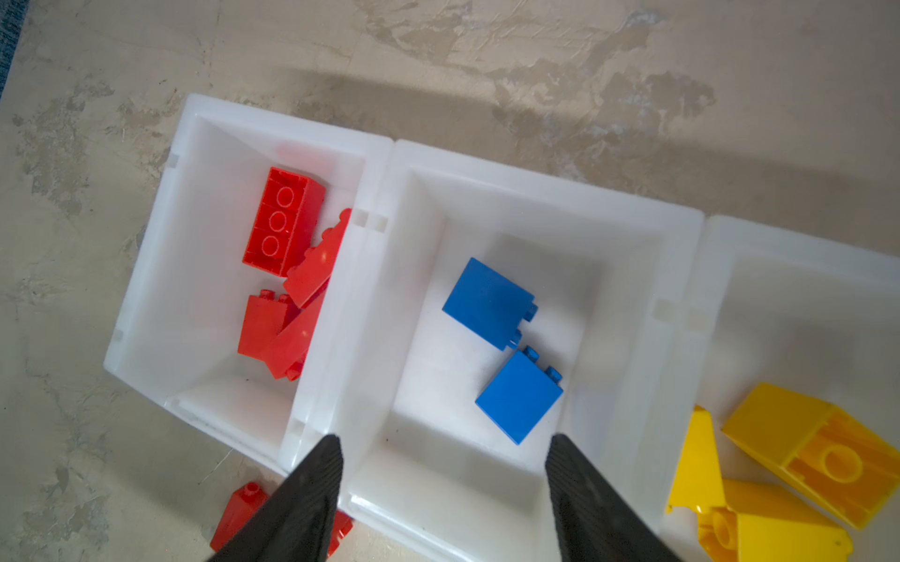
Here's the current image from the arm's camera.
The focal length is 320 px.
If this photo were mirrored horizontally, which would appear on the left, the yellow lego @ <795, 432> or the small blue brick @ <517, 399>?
The yellow lego
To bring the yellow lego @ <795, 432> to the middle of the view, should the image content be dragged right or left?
Left
